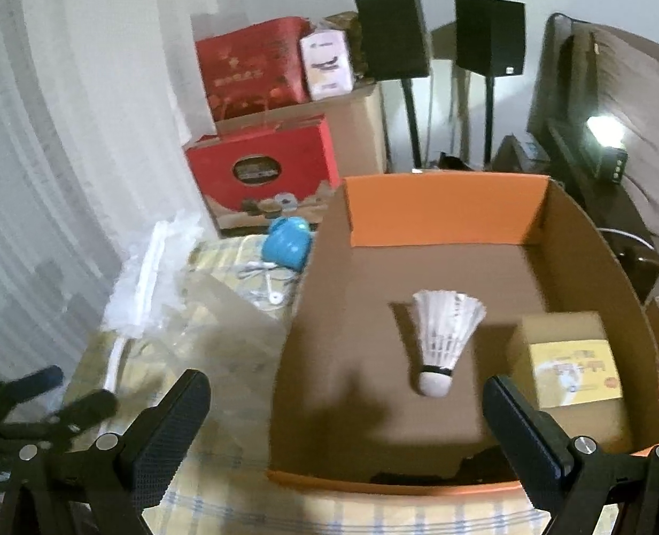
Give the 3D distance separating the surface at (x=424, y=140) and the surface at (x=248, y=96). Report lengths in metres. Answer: 0.614 m.
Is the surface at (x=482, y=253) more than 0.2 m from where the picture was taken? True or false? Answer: True.
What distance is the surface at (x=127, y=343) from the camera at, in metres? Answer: 0.355 m.
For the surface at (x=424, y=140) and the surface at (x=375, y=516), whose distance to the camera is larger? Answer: The surface at (x=424, y=140).
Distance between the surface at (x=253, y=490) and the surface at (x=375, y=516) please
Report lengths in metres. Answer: 0.098 m.
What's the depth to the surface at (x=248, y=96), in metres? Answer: 0.643 m.
